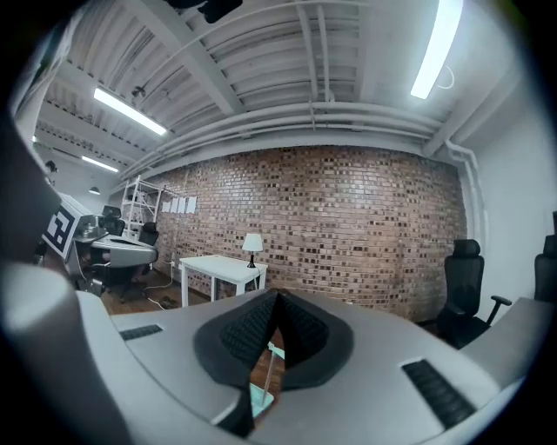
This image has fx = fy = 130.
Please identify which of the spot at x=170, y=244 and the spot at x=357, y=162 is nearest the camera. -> spot at x=357, y=162
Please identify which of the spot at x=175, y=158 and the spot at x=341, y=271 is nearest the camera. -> spot at x=341, y=271
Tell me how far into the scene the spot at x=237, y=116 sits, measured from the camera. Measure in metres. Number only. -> 1.32
